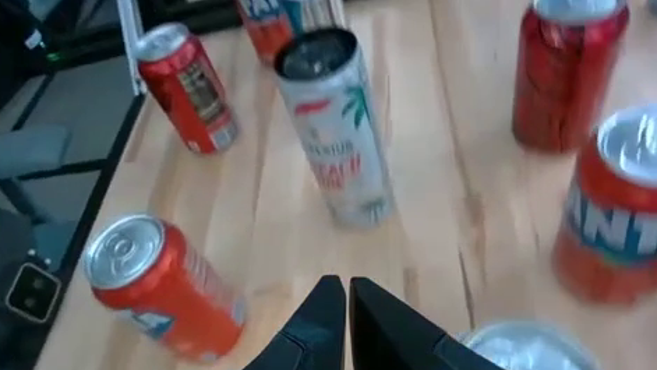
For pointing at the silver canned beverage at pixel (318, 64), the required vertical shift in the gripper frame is up.
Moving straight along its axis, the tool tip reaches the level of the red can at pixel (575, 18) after 8 inches.
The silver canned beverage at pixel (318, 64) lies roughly 8 inches from the fingertips.
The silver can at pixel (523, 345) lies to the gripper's right.
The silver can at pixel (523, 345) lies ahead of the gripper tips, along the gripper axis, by 2 inches.
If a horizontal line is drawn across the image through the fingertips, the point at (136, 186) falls above it.
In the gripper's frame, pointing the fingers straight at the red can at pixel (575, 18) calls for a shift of 6 inches to the right and 3 inches up.
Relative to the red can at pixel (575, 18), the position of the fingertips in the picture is lower.
